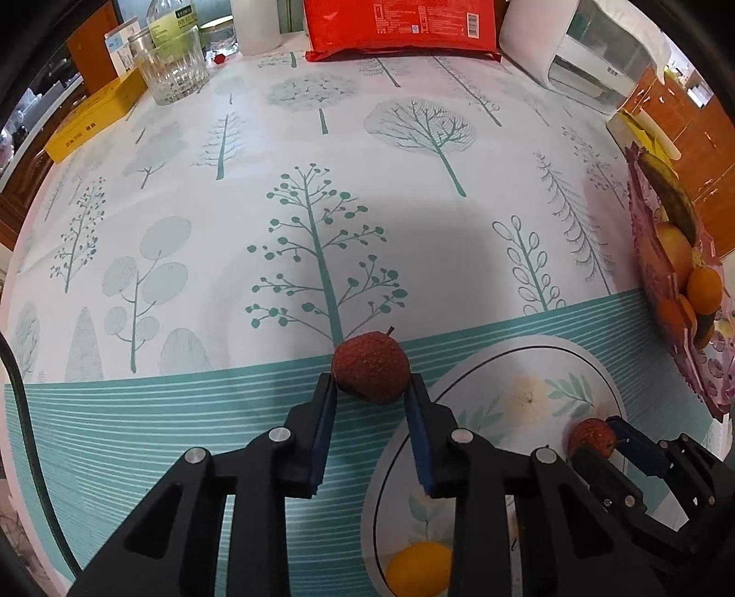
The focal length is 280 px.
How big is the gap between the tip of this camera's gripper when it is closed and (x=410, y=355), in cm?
2.7

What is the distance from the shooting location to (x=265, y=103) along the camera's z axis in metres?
0.195

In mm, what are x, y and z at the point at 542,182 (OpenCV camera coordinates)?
(150, -109, 186)

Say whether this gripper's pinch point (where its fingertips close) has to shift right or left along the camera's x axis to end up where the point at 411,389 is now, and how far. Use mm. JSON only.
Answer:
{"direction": "right", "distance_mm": 18}

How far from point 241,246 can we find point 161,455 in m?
0.130

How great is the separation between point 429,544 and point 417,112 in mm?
301

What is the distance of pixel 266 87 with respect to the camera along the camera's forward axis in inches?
8.05

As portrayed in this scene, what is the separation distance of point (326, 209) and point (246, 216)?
0.162 ft

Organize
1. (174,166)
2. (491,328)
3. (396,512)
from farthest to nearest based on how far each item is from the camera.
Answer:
(174,166) → (491,328) → (396,512)

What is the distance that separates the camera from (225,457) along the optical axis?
71mm

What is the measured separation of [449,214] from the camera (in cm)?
16.5

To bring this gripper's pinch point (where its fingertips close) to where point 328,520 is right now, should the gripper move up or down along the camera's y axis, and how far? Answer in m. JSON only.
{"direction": "down", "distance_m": 0.068}

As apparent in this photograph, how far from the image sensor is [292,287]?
0.472 feet

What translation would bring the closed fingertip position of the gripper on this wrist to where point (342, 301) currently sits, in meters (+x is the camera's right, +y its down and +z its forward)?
(-0.012, -0.040, 0.013)

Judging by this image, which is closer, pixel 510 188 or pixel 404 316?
pixel 404 316

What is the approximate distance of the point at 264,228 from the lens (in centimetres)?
15.3

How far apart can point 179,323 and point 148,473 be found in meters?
0.093

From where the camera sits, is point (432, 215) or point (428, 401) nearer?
point (428, 401)

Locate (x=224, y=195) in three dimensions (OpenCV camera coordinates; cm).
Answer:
(-9.4, -7.7, 16.0)

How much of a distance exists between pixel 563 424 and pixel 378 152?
21.7cm

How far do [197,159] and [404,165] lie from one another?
161mm

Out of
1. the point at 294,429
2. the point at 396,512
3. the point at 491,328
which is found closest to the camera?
the point at 294,429

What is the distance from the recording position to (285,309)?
0.140 metres

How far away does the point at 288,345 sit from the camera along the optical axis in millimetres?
135

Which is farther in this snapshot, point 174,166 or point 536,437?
point 174,166

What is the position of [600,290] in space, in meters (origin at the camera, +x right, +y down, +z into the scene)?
(0.178, -0.016, 0.160)

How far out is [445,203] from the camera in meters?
0.167
